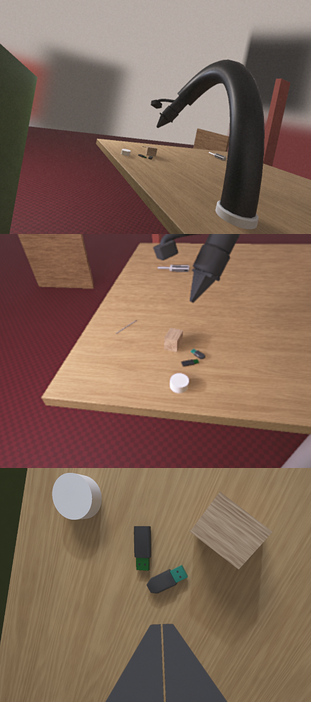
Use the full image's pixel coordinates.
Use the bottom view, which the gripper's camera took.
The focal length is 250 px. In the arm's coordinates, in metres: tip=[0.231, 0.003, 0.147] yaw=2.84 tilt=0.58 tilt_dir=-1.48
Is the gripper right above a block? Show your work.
Block: at (230, 531)
Going straight down, the gripper lands at: (195, 560)
Error right in the image ≈ 0.028 m
Error up in the image ≈ 0.029 m
Image right, in the arm's axes = (cos(yaw), sin(yaw)) = (cos(2.84), sin(2.84)) = (-0.955, 0.297)
Image up, in the arm's axes = (-sin(yaw), cos(yaw)) = (-0.297, -0.955)
Move = error right × image right + error up × image up = 0.028 × (-0.955, 0.297) + 0.029 × (-0.297, -0.955) = (-0.035, -0.019) m
Target = tip + move = (0.231, 0.003) + (-0.035, -0.019) = (0.196, -0.016) m
Distance to move = √((-0.035)² + (-0.019)²) = 0.040 m
Lined up (within 0.02 m)? 0.040 ≥ 0.02, so no
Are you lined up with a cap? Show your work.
Cap: at (76, 496)
Going straight down, the gripper lands at: (195, 560)
Error right in the image ≈ -0.099 m
Error up in the image ≈ 0.058 m
Image right, in the arm's axes = (cos(yaw), sin(yaw)) = (cos(2.84), sin(2.84)) = (-0.955, 0.297)
Image up, in the arm's axes = (-sin(yaw), cos(yaw)) = (-0.297, -0.955)
Move = error right × image right + error up × image up = -0.099 × (-0.955, 0.297) + 0.058 × (-0.297, -0.955) = (0.077, -0.085) m
Target = tip + move = (0.231, 0.003) + (0.077, -0.085) = (0.308, -0.082) m
Distance to move = √(0.077² + (-0.085)²) = 0.115 m
Lined up (within 0.02 m)? 0.115 ≥ 0.02, so no
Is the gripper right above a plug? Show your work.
Plug: at (166, 579)
Going straight down, the gripper lands at: (195, 560)
Error right in the image ≈ -0.024 m
Error up in the image ≈ -0.016 m
Image right, in the arm's axes = (cos(yaw), sin(yaw)) = (cos(2.84), sin(2.84)) = (-0.955, 0.297)
Image up, in the arm's axes = (-sin(yaw), cos(yaw)) = (-0.297, -0.955)
Move = error right × image right + error up × image up = -0.024 × (-0.955, 0.297) + (-0.016) × (-0.297, -0.955) = (0.028, 0.008) m
Target = tip + move = (0.231, 0.003) + (0.028, 0.008) = (0.259, 0.011) m
Distance to move = √(0.028² + 0.008²) = 0.029 m
Lined up (within 0.02 m)? 0.029 ≥ 0.02, so no
